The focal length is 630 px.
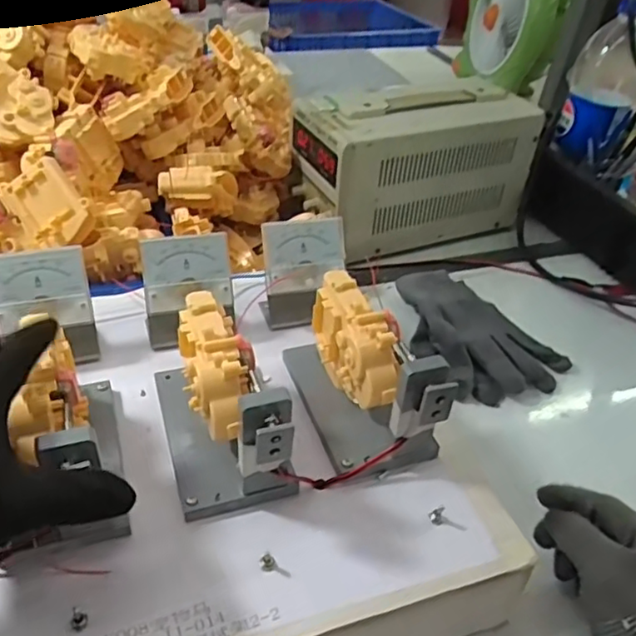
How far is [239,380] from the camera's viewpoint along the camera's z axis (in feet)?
1.156

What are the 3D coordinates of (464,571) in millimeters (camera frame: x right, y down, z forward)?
(80, 139, 344)

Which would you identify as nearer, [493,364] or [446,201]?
[493,364]

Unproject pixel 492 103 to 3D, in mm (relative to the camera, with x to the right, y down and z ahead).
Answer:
(201, -247, 720)

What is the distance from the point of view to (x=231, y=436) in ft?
1.145

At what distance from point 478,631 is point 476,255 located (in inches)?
18.65

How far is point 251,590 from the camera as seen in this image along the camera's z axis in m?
0.330

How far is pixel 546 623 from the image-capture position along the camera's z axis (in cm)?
39.7

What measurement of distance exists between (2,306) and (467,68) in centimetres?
102.8

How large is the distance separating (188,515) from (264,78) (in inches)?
19.46

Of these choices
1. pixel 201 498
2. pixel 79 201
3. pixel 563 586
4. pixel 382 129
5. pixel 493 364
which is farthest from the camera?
pixel 382 129

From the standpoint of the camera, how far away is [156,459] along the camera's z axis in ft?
1.279

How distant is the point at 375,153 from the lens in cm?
63.5

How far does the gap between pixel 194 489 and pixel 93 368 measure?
5.61 inches

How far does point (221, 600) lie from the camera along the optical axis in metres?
0.325

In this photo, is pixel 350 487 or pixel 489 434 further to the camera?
pixel 489 434

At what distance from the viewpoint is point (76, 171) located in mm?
556

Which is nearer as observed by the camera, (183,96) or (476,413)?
(476,413)

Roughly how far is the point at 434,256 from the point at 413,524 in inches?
17.87

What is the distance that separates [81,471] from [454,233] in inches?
22.70

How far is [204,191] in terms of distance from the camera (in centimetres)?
58.3

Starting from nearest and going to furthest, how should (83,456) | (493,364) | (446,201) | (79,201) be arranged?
(83,456) < (79,201) < (493,364) < (446,201)

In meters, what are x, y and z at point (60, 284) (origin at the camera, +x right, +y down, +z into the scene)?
(-0.181, -0.024, 0.439)
